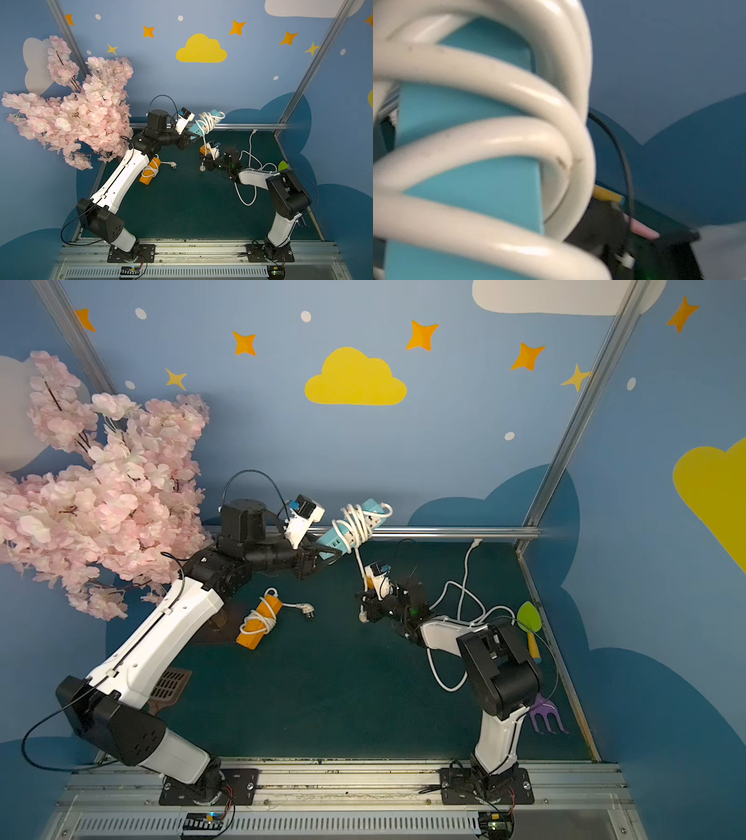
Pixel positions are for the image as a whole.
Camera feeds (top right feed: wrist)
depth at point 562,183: 0.09 m
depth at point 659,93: 0.67 m
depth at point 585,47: 0.09 m
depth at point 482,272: 0.06 m
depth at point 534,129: 0.07 m
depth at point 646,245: 0.28 m
